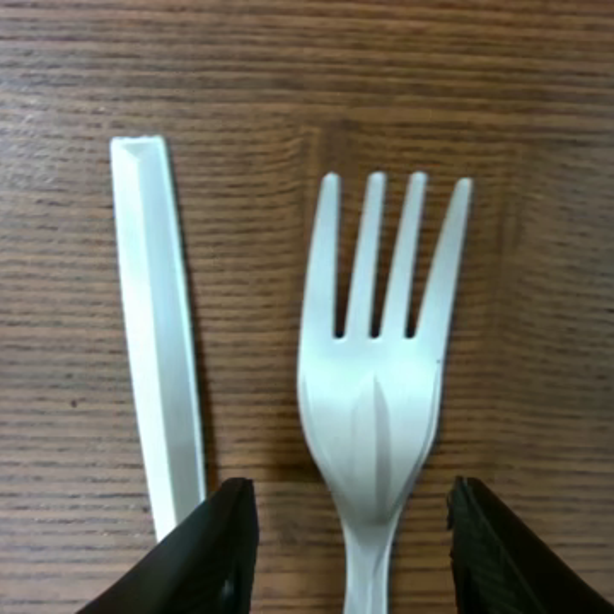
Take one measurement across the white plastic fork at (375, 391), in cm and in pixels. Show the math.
Actual span: about 2.7 cm
Edges: (297, 380), (439, 401)
Span in the image = sqrt((439 - 297)^2 + (401 - 380)^2) = 144 px
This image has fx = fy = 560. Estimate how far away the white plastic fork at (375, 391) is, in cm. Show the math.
Distance from the camera = focal length * actual span / span in the image = 560 * 2.7 / 144 = 10.5 cm
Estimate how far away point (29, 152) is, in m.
0.092
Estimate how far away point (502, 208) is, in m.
0.102
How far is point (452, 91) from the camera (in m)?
0.096
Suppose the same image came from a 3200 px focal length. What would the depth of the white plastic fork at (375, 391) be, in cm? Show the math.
Distance from the camera = focal length * actual span / span in the image = 3200 * 2.7 / 144 = 60.0 cm
